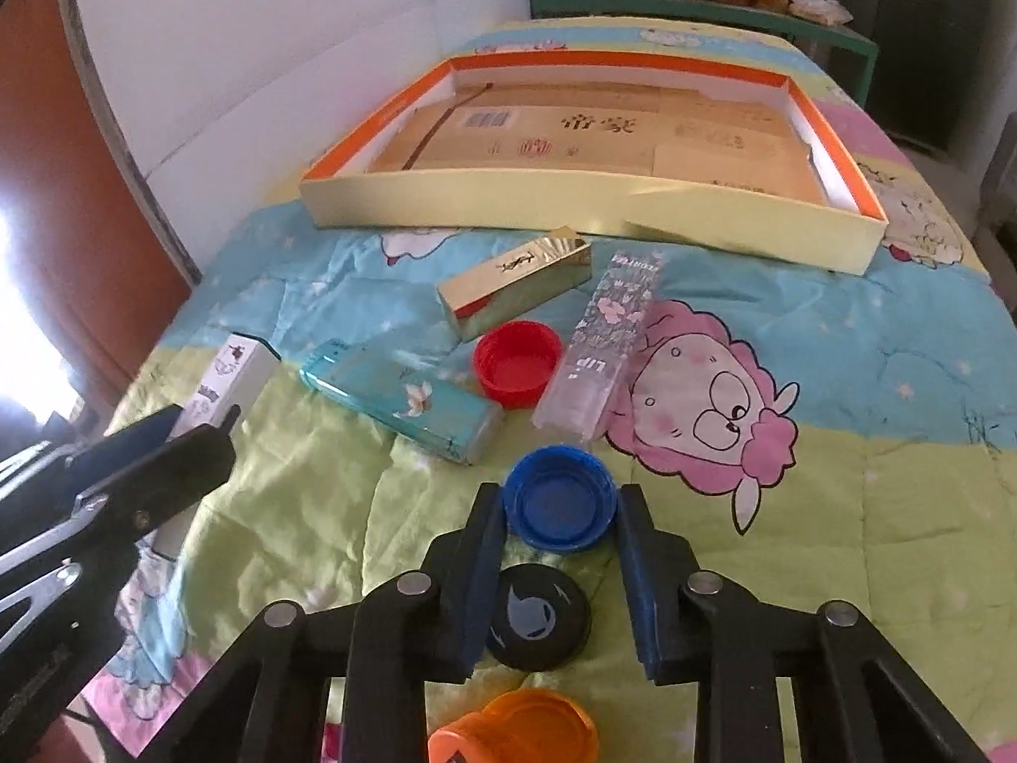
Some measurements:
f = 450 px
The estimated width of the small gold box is 1 in.
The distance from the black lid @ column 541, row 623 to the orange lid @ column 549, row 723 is 1 in.
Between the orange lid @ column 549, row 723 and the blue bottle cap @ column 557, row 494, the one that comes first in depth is the orange lid.
